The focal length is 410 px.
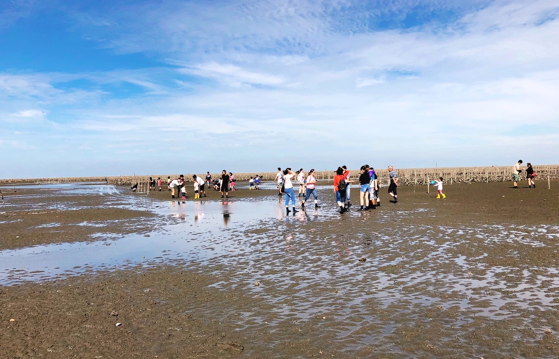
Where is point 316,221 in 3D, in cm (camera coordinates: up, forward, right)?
(-183, 1781, 165)

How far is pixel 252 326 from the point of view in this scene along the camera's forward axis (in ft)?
19.9

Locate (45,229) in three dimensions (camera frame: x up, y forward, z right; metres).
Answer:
(-2.21, 18.03, -10.40)

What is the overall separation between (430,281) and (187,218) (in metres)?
14.7

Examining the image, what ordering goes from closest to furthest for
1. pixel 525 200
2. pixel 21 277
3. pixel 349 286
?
pixel 349 286, pixel 21 277, pixel 525 200

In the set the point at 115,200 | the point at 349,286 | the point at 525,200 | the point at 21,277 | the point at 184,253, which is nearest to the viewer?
the point at 349,286

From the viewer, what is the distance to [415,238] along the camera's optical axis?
12844mm

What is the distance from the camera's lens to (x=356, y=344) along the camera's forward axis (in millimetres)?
5320

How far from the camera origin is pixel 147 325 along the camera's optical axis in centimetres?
627

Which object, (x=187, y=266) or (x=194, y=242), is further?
(x=194, y=242)

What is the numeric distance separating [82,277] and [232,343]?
5.73 m

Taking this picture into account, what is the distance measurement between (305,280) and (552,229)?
1011 centimetres

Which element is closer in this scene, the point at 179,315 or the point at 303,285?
the point at 179,315

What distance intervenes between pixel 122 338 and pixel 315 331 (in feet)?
9.05

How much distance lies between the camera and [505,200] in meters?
24.3

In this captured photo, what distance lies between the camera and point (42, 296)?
26.2ft

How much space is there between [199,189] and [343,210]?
758 inches

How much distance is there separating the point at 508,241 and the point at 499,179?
43100mm

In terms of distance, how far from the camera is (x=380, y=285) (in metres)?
7.94

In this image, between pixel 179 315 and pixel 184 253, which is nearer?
pixel 179 315

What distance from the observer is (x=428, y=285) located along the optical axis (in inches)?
307

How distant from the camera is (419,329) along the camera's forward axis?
5723 mm

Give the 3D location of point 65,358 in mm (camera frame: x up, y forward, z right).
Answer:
(-2307, 5238, -2769)
